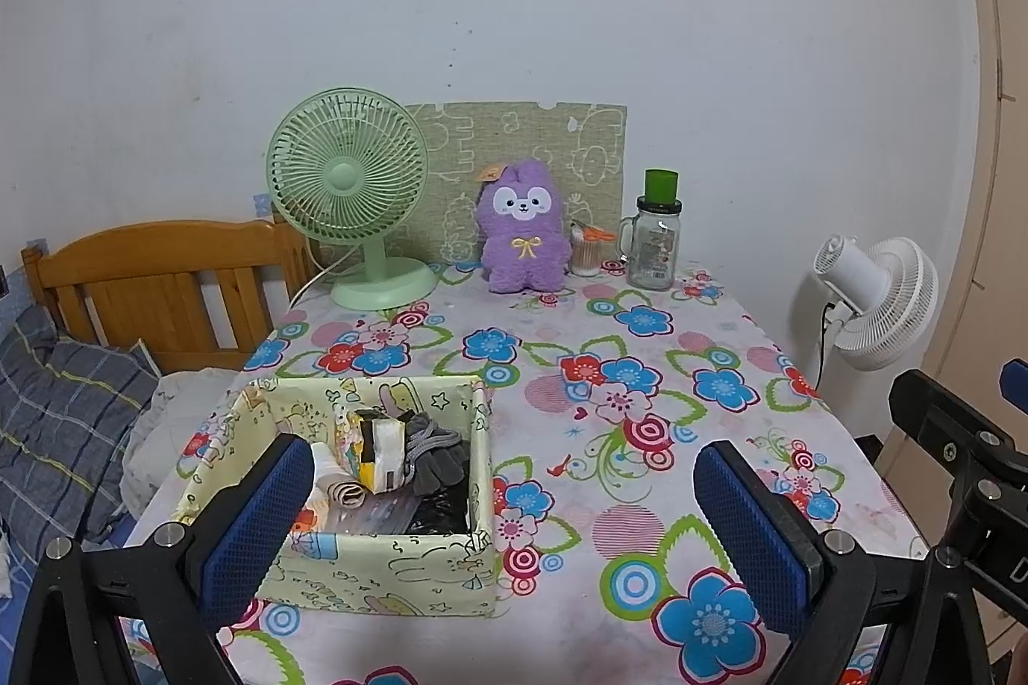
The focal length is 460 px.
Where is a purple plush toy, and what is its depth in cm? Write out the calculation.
Pixel: (527, 251)
Endpoints: (485, 233), (561, 222)
Size in pixels = sqrt((561 - 485)**2 + (233 - 222)**2) = 77 px
Physical size ~ 12.3 cm
Depth = focal length * physical size / size in pixels = 460 * 12.3 / 77 = 73.5 cm
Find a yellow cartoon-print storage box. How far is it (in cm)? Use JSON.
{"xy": [324, 571], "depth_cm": 22.2}
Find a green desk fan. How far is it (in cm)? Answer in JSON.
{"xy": [345, 163], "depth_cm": 53.3}
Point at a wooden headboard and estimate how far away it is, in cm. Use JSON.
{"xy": [137, 274], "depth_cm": 79.1}
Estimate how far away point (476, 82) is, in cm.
70.7
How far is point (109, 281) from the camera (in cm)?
79.8
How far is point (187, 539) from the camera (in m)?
0.06
